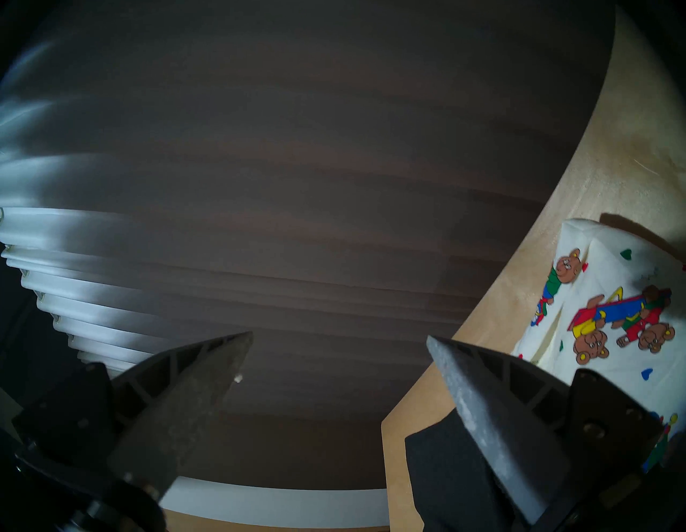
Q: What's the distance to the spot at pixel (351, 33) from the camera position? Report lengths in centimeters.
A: Looks like 52.5 cm.
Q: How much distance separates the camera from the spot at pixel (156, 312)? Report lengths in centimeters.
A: The spot at pixel (156, 312) sits about 121.5 cm away.
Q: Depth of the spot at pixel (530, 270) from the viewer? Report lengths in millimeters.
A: Approximately 278 mm.
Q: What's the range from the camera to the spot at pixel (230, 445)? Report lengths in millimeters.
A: 1938 mm from the camera.
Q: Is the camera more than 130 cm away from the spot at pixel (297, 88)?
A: No
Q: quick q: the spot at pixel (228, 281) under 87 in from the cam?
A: Yes
